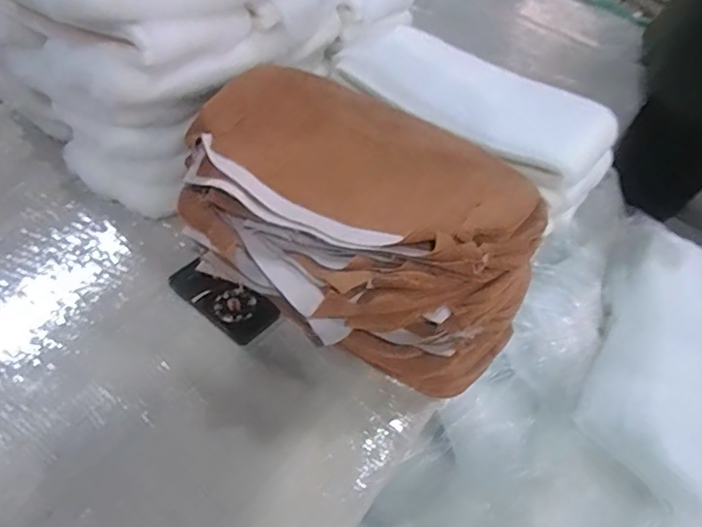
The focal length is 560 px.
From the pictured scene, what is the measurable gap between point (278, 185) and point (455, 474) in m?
0.62

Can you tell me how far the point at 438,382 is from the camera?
2.575 ft

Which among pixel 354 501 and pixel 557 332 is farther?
pixel 557 332

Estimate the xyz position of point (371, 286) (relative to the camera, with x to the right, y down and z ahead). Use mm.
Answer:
(23, 26, 638)

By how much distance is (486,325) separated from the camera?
679 mm

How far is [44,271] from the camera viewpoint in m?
0.85

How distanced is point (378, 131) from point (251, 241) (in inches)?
9.83

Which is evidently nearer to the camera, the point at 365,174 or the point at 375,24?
the point at 365,174

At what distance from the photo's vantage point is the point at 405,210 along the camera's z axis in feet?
2.40

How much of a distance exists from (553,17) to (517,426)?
3.598 feet

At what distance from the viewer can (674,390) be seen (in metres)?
1.02

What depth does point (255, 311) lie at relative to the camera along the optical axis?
807 mm

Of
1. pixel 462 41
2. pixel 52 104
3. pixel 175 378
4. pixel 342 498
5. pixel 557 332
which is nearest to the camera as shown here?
pixel 342 498

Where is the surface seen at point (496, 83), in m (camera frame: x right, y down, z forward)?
(0.254, -0.314, 0.984)

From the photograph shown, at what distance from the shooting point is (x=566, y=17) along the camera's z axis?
1.49 m

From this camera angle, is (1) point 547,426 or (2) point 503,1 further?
(2) point 503,1

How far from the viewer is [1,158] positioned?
997 mm

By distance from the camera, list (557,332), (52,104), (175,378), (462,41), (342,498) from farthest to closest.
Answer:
(462,41) > (557,332) > (52,104) > (175,378) > (342,498)

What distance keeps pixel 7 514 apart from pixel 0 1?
0.68m

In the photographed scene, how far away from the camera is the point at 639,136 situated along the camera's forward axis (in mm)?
1387

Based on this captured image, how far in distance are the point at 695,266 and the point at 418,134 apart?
72.5 centimetres

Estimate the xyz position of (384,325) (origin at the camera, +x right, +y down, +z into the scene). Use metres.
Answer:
(0.039, 0.071, 0.643)

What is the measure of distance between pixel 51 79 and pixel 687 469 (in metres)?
1.22
